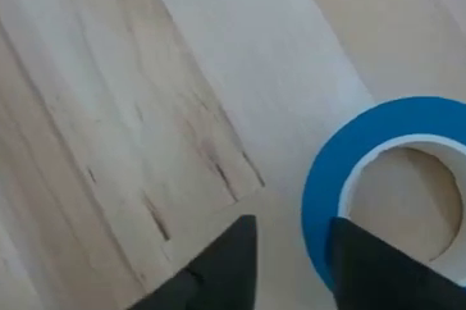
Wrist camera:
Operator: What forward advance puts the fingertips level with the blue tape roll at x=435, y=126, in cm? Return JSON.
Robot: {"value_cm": 1.2}
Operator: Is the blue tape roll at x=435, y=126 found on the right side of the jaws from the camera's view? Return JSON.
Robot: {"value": true}
